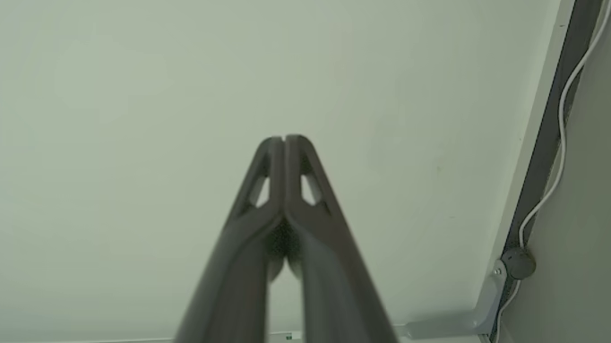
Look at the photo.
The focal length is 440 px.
depth of the surface at <586, 191> ... 69.0 cm
the surface at <531, 137> range from camera ... 72.5 cm
nearer the camera, the surface at <330, 30> or the surface at <432, 258> ... The surface at <330, 30>
